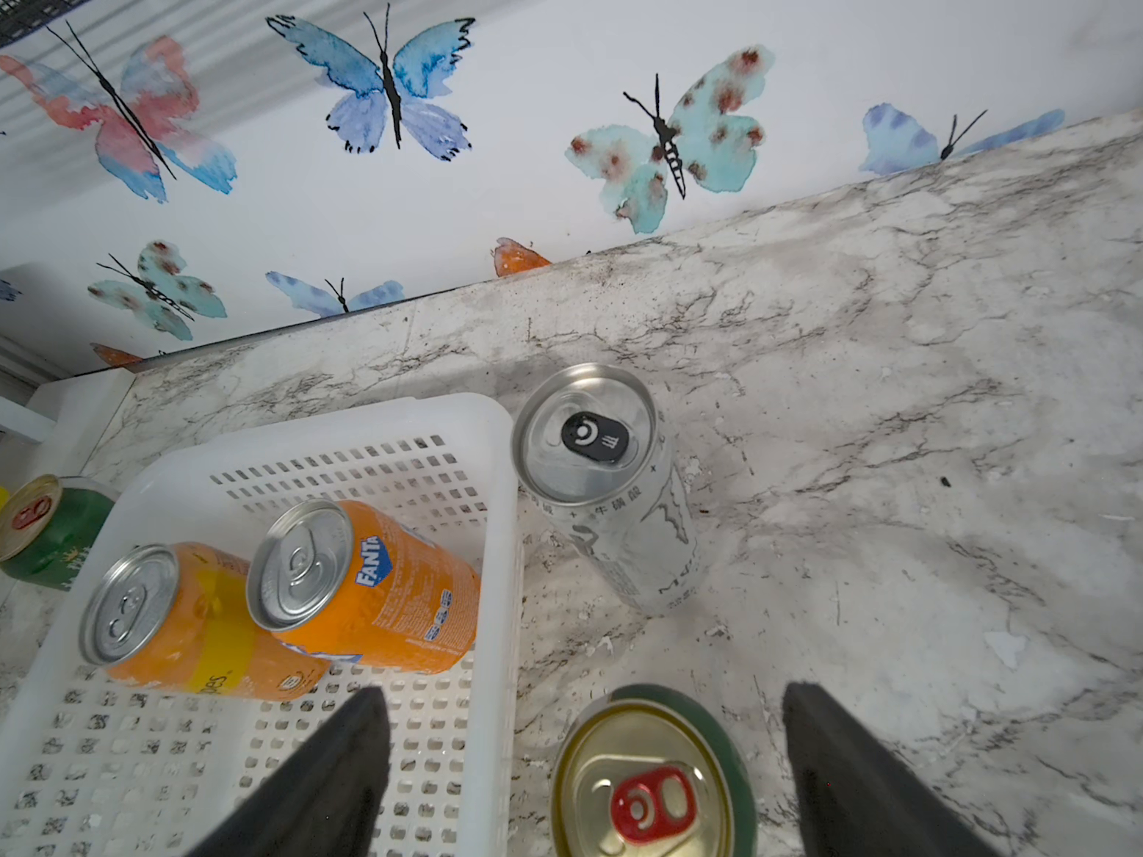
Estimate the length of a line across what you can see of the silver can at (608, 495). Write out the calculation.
Physical size ≈ 4.8 cm
Endpoints: (561, 532), (672, 446)
Size in pixels = √((672 − 561)² + (532 − 446)²) = 140 px
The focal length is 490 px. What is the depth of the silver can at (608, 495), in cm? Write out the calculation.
Distance from the camera = focal length × physical size ÷ size in pixels = 490 × 4.8 ÷ 140 = 16.8 cm
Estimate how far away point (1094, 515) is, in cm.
23.7
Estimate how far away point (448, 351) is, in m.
0.427
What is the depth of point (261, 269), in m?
0.492
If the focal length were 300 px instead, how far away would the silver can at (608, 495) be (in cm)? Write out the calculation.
Distance from the camera = focal length × physical size ÷ size in pixels = 300 × 4.8 ÷ 140 = 10.3 cm
